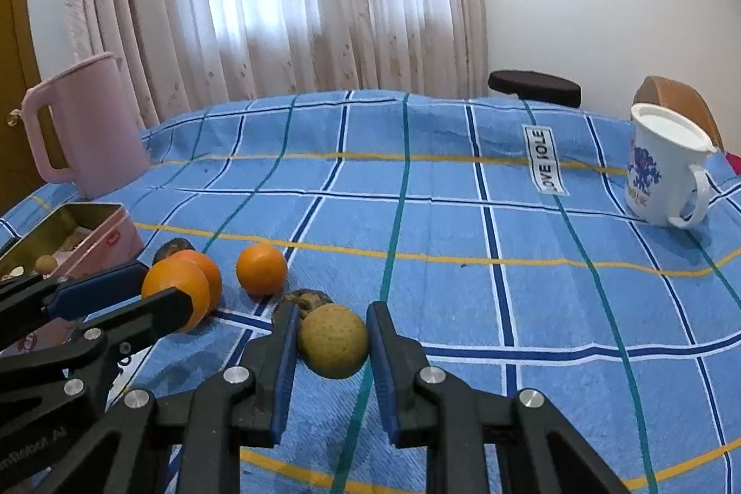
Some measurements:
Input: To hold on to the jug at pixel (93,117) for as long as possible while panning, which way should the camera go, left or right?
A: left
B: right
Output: A
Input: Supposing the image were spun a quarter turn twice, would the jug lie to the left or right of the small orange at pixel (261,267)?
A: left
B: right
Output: B
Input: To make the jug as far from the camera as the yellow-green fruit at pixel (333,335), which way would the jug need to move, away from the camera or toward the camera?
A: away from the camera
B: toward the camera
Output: B
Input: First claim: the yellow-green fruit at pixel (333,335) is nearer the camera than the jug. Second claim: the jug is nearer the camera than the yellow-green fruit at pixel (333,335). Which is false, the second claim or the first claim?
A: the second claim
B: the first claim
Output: A
